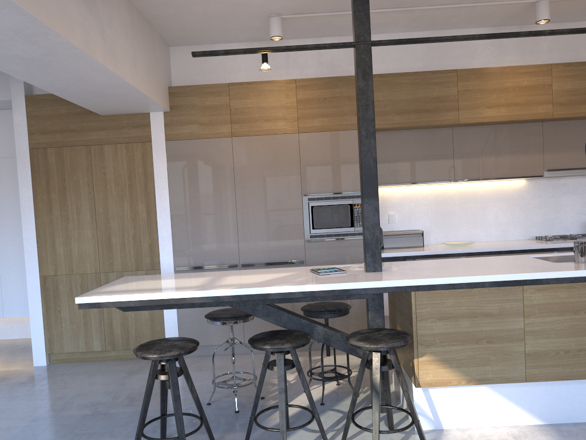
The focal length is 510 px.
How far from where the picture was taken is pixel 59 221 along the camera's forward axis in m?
4.62

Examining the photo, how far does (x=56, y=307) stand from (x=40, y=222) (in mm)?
795

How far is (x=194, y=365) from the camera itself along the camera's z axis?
14.6 feet

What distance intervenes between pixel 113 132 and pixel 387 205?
107 inches

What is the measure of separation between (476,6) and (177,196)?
299cm

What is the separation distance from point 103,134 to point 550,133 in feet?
13.5

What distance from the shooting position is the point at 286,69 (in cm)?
468

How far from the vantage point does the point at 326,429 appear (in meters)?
3.06

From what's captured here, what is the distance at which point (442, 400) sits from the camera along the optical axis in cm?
296

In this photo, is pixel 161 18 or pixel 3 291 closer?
pixel 161 18

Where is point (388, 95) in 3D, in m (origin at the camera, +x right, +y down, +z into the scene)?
(0.85, -1.18, 4.53)

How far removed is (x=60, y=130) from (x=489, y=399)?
408cm

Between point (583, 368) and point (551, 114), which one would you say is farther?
point (551, 114)

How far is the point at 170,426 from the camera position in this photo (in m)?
3.22

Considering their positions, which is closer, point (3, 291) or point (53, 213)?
point (53, 213)

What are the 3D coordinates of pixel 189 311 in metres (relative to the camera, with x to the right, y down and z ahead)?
(-0.95, 0.76, 4.65)

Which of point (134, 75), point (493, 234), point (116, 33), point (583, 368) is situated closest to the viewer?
point (583, 368)

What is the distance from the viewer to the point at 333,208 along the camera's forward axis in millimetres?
4584

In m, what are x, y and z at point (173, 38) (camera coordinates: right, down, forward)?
(-1.05, -1.66, 4.46)

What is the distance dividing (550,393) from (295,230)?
241 cm

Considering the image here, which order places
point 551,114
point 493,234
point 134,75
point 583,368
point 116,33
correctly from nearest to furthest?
point 583,368 < point 116,33 < point 134,75 < point 551,114 < point 493,234

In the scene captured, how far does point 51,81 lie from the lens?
3330 mm

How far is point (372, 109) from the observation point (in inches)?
124
